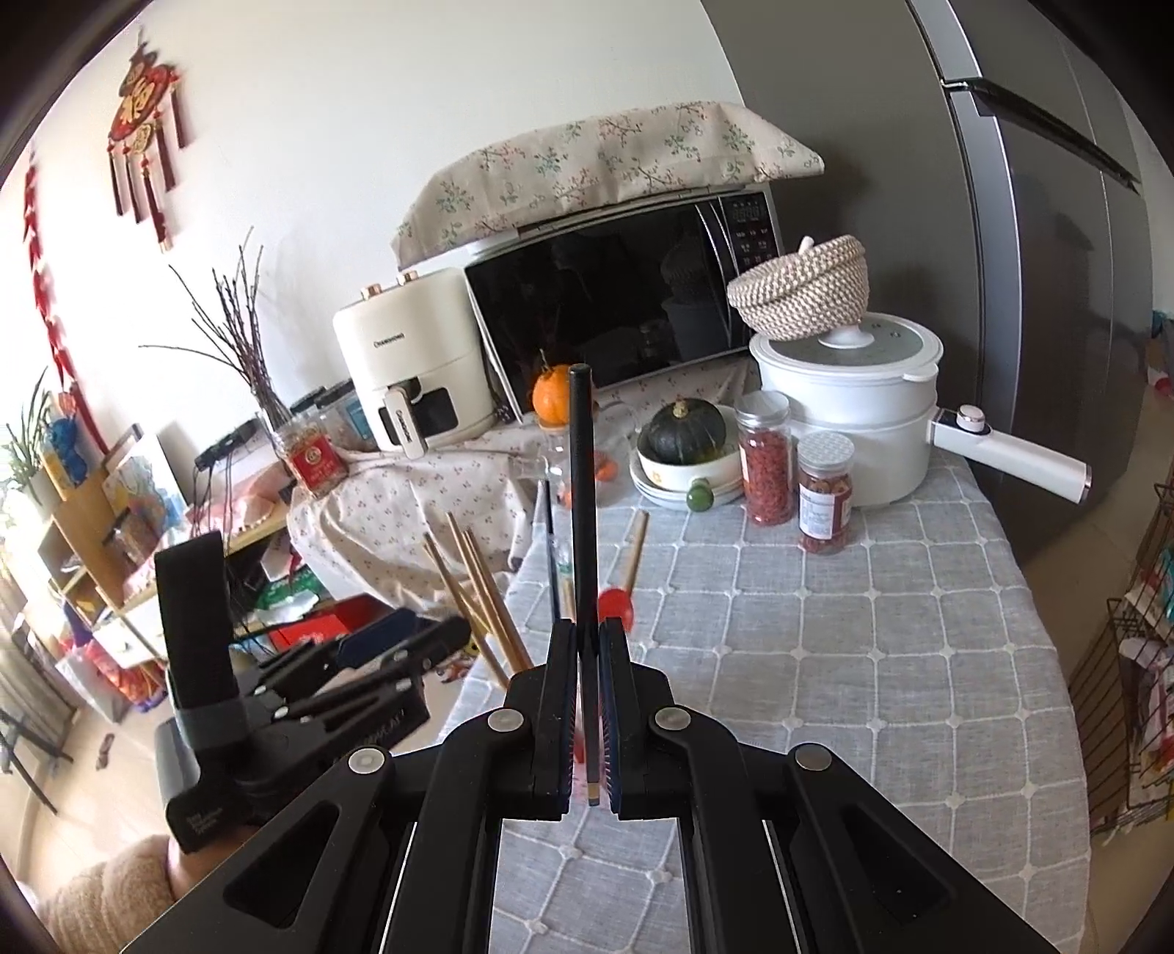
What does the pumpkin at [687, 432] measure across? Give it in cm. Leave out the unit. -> 10.3
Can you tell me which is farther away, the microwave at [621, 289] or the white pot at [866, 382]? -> microwave
